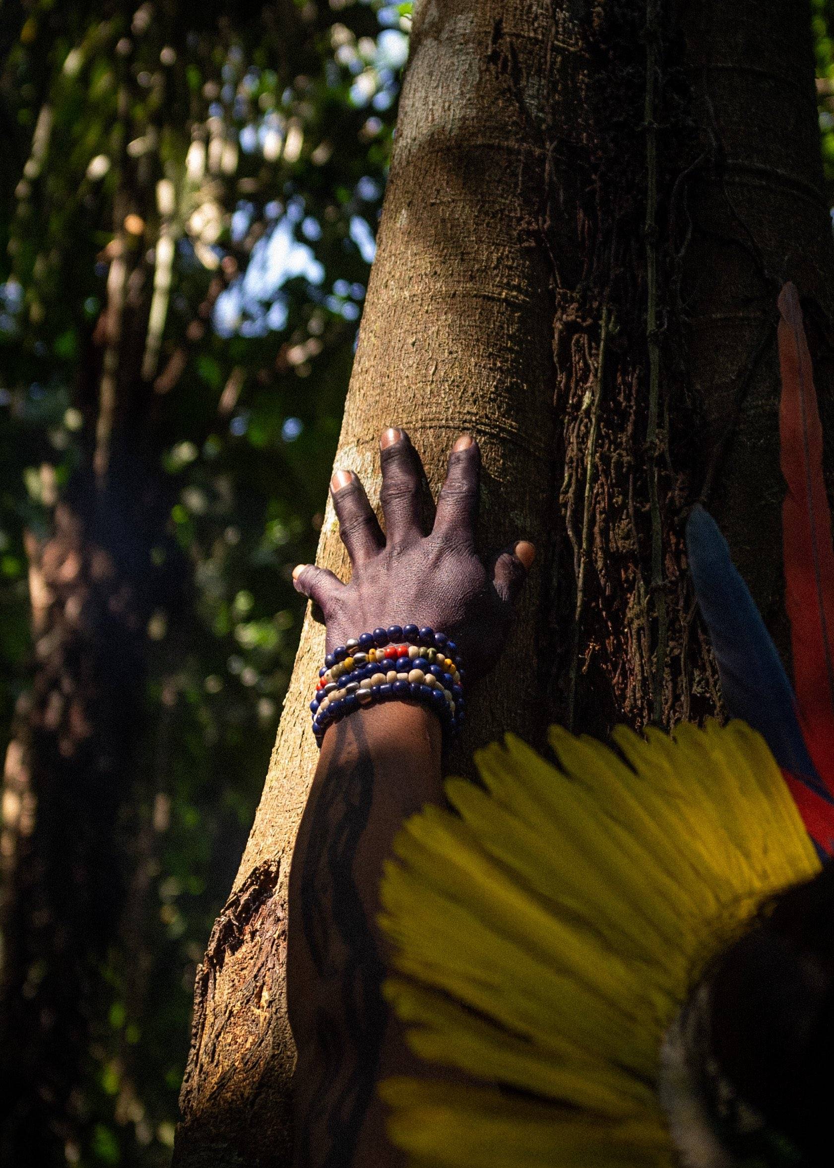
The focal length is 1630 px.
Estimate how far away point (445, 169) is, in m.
1.072
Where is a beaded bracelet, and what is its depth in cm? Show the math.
Position in the image: (390, 675)
Edges: (315, 687), (460, 666)
Apparent size = √((460 − 315)² + (687 − 666)²) = 147 px
Physical size ≈ 8.0 cm
Depth = focal length × physical size / apparent size = 1630 × 8.0 / 147 = 88.7 cm
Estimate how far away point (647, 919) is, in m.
0.666
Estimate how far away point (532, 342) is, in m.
1.034
